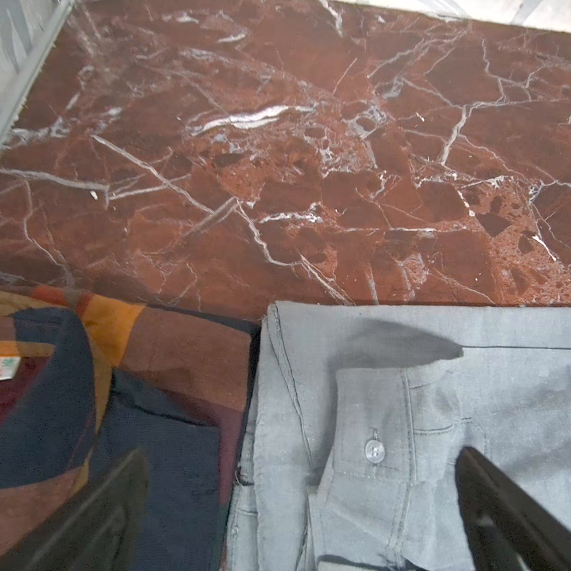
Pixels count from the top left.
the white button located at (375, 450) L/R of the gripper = right
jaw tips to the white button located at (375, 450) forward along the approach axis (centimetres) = 7
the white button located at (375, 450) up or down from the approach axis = down
